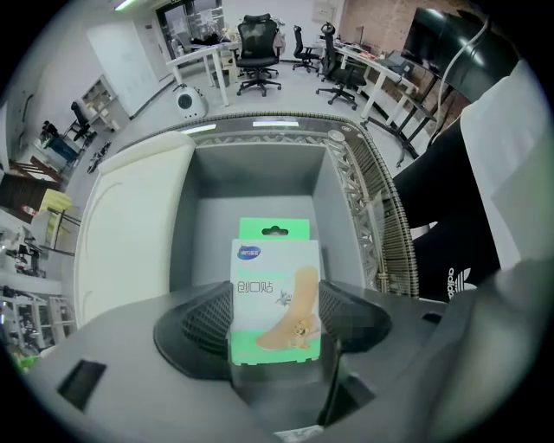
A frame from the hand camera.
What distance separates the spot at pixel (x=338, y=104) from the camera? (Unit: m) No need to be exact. 1.47 m.
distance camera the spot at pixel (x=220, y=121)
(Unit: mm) 231 mm.
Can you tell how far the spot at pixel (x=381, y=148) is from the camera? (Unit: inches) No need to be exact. 47 in.
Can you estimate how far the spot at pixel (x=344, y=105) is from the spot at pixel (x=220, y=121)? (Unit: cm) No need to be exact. 231 cm.
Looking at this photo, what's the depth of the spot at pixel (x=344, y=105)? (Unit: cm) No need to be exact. 148 cm.
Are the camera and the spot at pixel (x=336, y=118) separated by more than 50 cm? No.
